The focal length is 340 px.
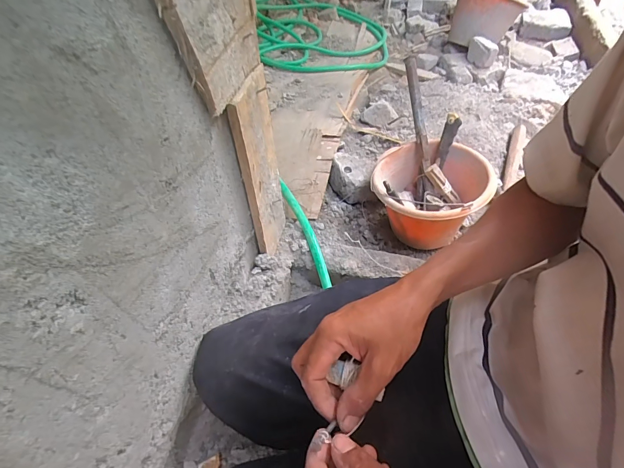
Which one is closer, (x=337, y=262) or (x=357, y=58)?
(x=337, y=262)

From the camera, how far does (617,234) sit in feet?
0.87

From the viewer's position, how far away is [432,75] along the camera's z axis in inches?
51.44

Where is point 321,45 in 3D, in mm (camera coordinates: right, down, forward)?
(38, -782, 1409)

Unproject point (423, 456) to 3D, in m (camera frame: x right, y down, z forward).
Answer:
(0.114, 0.227, 0.346)

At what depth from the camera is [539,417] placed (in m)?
0.31

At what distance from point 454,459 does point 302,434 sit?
167 mm

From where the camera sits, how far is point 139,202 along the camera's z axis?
12.13 inches

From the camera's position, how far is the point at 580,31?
1391 millimetres

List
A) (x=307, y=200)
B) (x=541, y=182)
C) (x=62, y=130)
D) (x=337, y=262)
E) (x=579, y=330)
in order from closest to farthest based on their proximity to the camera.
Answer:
1. (x=62, y=130)
2. (x=579, y=330)
3. (x=541, y=182)
4. (x=337, y=262)
5. (x=307, y=200)

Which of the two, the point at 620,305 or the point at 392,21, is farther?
the point at 392,21

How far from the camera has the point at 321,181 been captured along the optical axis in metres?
0.83

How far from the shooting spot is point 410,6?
1.64 m

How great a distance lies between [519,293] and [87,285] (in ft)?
1.40

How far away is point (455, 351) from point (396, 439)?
0.365 ft

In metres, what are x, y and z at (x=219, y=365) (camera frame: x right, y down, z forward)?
(-0.115, 0.164, 0.423)

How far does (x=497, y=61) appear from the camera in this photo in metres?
1.31

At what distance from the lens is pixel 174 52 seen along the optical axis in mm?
317

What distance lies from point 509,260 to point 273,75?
3.717ft

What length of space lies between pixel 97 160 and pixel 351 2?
5.897ft

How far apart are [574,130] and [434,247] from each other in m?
0.52

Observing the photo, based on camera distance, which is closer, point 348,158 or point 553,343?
point 553,343

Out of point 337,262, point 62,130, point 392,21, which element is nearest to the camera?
point 62,130
